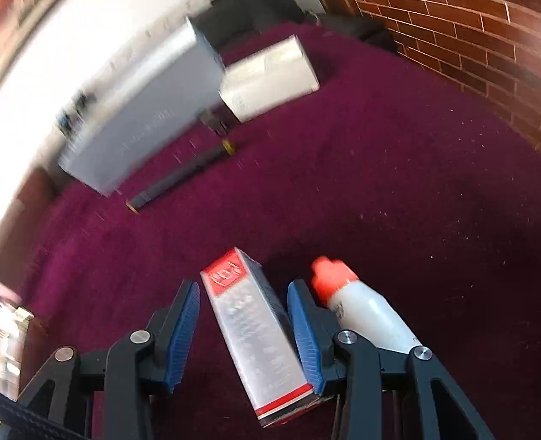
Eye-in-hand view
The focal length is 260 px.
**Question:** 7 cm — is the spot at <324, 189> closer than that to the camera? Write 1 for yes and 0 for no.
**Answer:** 0

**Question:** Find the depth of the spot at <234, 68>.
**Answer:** 28.5 cm or so.

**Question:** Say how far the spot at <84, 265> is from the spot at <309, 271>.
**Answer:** It comes to 31.7 cm.

